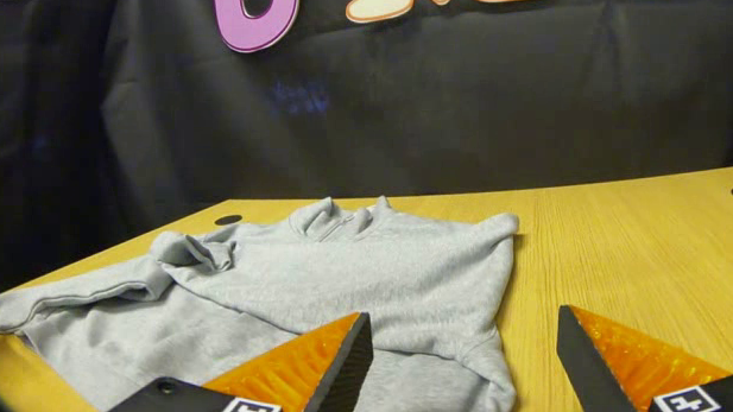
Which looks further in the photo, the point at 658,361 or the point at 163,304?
the point at 163,304

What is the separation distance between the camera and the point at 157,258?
42.3 cm

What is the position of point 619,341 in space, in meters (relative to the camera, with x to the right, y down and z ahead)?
(0.080, 0.057, 0.102)

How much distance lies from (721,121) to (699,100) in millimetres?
71

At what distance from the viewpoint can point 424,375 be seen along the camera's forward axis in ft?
0.72

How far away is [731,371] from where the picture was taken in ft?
0.44

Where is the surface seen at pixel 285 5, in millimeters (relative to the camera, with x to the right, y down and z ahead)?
(-182, -425, 639)

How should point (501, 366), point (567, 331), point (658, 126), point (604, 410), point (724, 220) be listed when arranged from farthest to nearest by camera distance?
point (658, 126)
point (724, 220)
point (501, 366)
point (567, 331)
point (604, 410)

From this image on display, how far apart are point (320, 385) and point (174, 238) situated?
0.38 meters

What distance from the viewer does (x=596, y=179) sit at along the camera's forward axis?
0.57 metres

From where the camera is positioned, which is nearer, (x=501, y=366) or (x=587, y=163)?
(x=501, y=366)

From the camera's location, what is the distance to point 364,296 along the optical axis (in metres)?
0.32

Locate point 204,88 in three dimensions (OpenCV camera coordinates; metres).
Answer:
(-0.391, -0.282, 0.792)

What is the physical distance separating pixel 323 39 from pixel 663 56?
61.3 centimetres

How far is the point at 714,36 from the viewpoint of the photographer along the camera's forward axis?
38.0 cm

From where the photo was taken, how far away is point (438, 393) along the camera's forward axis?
197mm

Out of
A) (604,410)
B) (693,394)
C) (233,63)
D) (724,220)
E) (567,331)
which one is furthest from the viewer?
(233,63)

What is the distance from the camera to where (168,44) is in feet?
2.58

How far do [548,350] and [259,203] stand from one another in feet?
2.31

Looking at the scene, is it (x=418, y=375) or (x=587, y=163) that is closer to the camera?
(x=418, y=375)

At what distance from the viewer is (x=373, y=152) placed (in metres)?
0.70

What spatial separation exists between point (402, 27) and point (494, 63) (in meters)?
0.18

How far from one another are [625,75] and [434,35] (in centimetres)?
33.5
